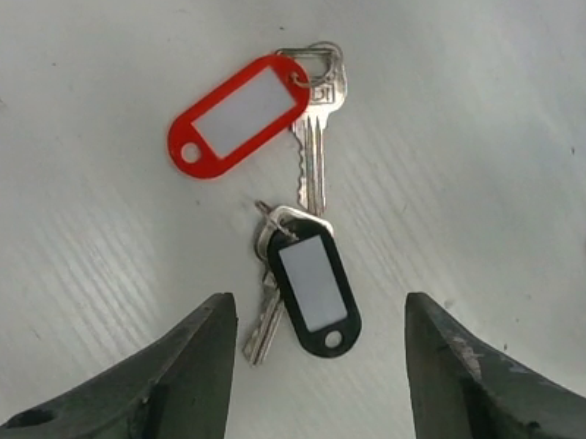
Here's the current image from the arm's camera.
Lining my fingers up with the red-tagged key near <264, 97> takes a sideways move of 1.6 centimeters to the left.
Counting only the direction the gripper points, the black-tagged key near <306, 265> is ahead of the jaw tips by 2.8 centimeters.
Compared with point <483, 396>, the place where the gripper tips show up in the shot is higher.
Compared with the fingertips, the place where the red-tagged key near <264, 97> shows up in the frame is higher.
